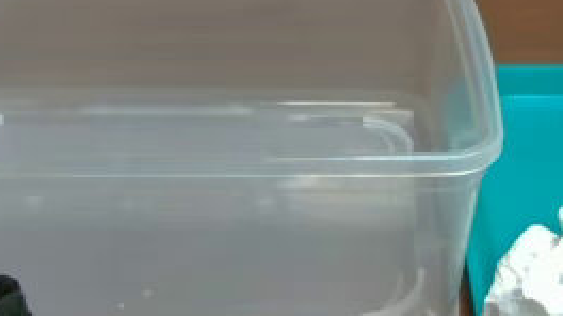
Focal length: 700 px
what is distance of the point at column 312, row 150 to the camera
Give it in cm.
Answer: The point at column 312, row 150 sits about 39.4 centimetres away.
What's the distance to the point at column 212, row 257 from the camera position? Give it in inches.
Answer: About 10.6 inches from the camera.
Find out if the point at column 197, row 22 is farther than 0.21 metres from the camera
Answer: Yes.
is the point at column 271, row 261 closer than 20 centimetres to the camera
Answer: No.
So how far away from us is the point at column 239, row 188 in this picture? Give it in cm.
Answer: Roughly 23.3 centimetres from the viewpoint.
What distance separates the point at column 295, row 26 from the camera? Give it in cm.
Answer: About 39.3 centimetres.
